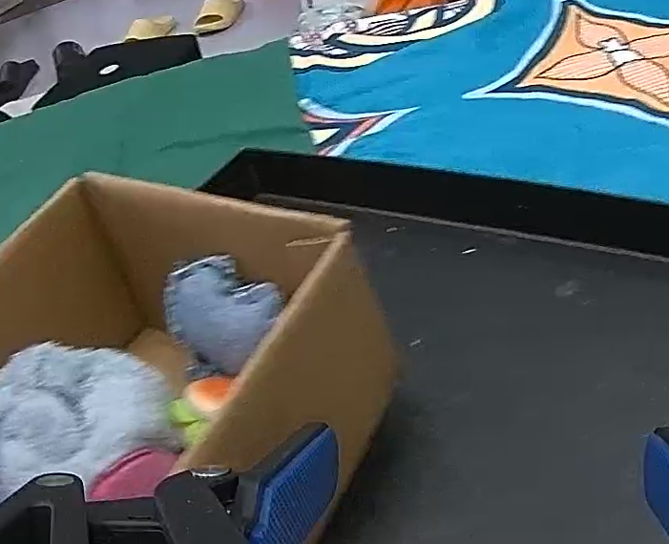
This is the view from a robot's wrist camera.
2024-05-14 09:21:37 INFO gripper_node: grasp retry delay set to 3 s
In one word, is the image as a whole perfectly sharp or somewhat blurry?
Blurry
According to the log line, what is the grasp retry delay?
3 s
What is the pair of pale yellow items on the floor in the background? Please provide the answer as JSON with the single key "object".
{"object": "slippers"}
What distance separates the black tray located at [565, 363] from the camera in cm?
The black tray located at [565, 363] has a depth from the camera of 29.4 cm.
Is the box located at [317, 344] nearer to the point the photo was taken from than the blue patterned blanket located at [660, 95]? Reply YES or NO.
YES
Camera-wise, pixel [94, 10] or pixel [376, 453], which is closer?
Of pixel [94, 10] and pixel [376, 453], the lower depth value goes to pixel [376, 453].
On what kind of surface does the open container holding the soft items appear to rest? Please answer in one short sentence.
It appears to rest on a black surface with a raised rim.
Pixel [324, 344] and pixel [10, 30]: which is further from the camera?
Of pixel [324, 344] and pixel [10, 30], the more distant from the viewpoint is pixel [10, 30].
